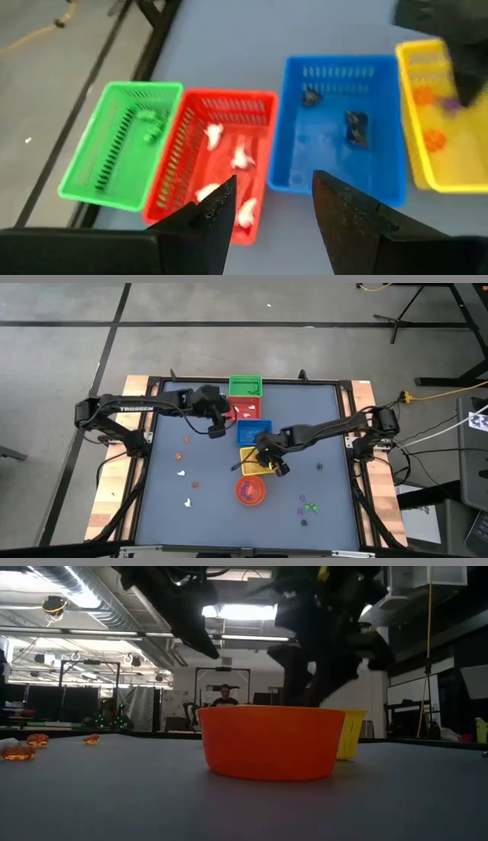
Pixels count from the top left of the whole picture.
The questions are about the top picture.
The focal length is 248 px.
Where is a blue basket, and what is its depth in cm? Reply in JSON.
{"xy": [343, 145], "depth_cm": 27.8}
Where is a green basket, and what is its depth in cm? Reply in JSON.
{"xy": [122, 145], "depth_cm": 33.9}
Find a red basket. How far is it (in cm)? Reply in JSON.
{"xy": [222, 161], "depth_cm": 30.1}
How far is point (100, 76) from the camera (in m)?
1.63
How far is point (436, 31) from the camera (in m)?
0.14
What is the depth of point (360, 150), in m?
0.27
